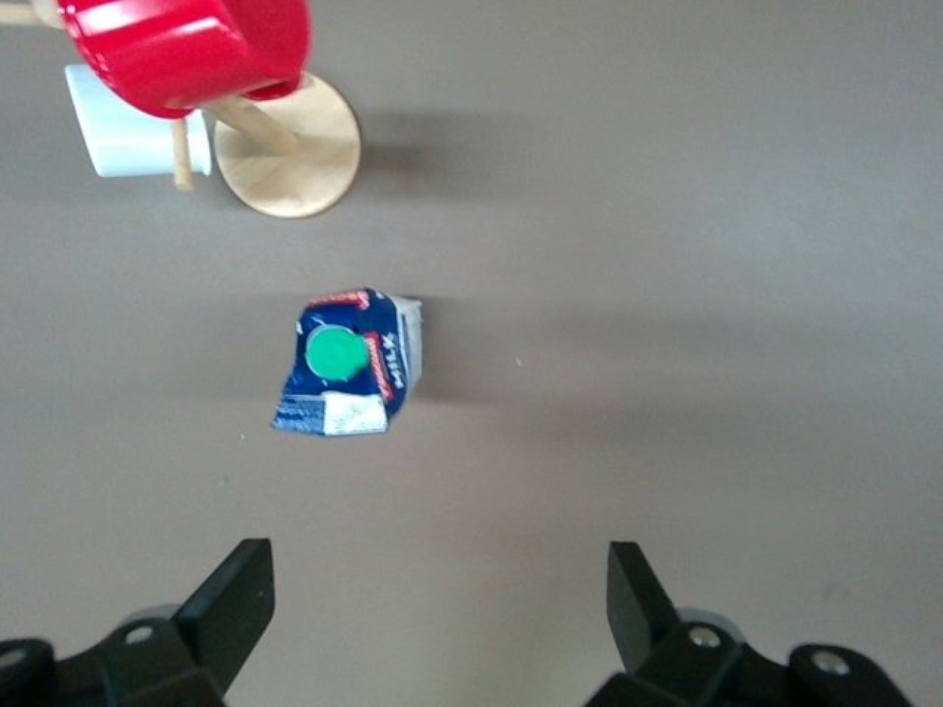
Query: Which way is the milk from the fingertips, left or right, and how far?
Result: 6.5 cm left
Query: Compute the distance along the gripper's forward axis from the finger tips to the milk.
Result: approx. 18.0 cm
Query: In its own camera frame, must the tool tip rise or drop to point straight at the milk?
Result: up
